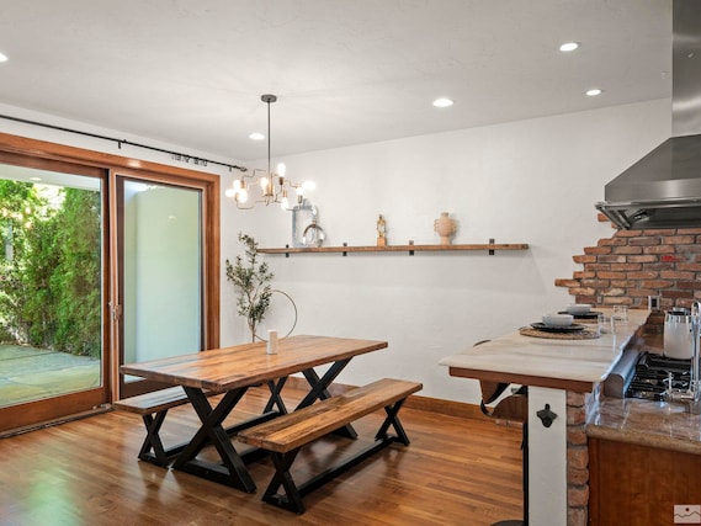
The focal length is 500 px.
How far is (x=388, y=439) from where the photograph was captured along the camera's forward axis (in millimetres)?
3695

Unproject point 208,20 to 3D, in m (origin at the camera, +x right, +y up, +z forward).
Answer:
(-0.70, 1.19, 2.47)

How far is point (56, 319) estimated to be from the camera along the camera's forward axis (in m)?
4.30

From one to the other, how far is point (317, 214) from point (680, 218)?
3.38m

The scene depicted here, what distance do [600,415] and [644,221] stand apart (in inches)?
65.5

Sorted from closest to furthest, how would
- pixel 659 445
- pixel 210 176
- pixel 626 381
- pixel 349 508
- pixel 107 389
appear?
pixel 659 445
pixel 626 381
pixel 349 508
pixel 107 389
pixel 210 176

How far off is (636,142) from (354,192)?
2.50m

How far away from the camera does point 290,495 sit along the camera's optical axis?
2.70m

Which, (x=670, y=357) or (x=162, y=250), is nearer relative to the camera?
(x=670, y=357)

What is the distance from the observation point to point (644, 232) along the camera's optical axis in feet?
12.0

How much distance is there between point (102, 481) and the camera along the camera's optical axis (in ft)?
10.1

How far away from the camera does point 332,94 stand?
3.55m

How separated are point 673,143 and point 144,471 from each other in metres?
3.47

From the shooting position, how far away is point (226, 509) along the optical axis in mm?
2723

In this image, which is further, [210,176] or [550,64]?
[210,176]

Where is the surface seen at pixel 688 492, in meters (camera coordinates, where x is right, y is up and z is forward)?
(1.02, -0.69, 1.50)

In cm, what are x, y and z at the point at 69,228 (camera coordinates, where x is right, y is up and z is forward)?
(-244, 30, 439)

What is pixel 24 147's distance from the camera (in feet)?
12.8

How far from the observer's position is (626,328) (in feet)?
8.26

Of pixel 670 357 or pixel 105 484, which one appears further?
pixel 105 484

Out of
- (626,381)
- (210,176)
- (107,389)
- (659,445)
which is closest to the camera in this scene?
(659,445)

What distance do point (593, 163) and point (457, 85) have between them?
1.33 m

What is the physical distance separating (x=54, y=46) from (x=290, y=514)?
2835 mm
